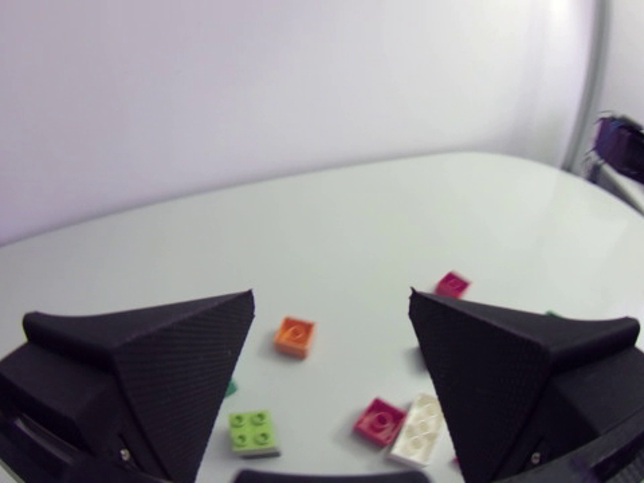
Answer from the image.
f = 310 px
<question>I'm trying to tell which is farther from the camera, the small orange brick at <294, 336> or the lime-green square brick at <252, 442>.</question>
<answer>the small orange brick</answer>
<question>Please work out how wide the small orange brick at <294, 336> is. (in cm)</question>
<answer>3.2cm</answer>
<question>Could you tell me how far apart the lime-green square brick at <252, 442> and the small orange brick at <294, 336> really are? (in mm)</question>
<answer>122mm</answer>
